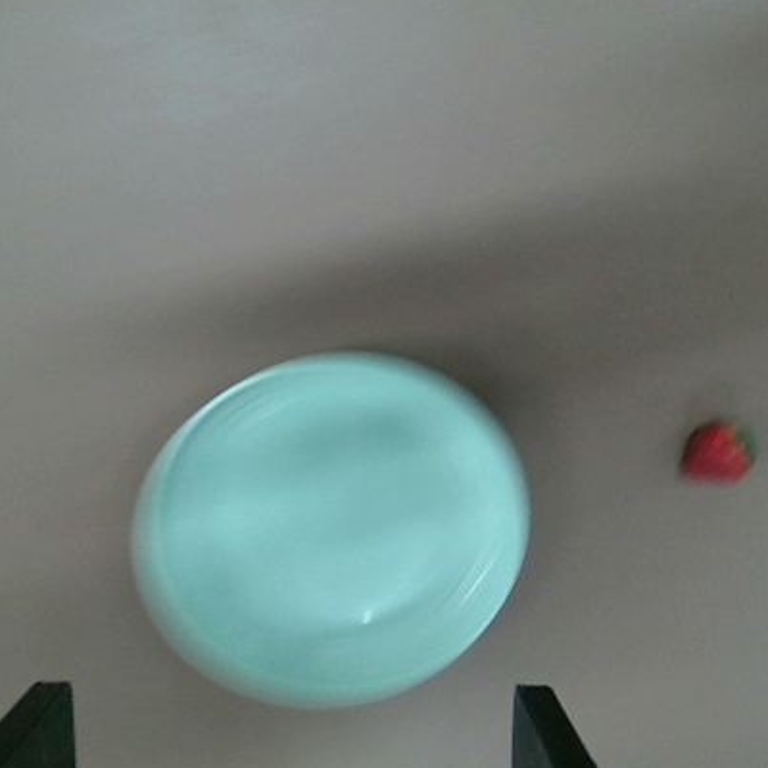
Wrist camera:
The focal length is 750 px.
The real-world width of the strawberry is close to 4 centimeters.
